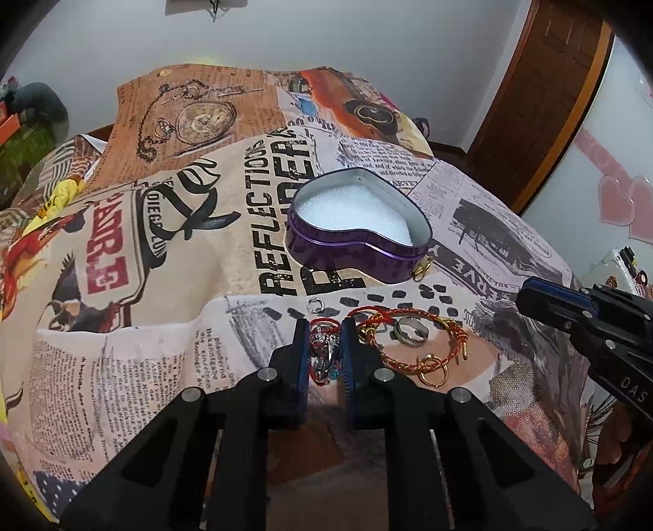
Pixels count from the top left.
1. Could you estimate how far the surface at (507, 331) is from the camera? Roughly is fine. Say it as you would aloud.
five inches
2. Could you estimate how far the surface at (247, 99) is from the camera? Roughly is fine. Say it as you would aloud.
seventeen inches
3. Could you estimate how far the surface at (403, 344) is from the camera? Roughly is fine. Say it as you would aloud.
five inches
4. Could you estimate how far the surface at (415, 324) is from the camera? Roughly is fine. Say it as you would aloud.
six inches
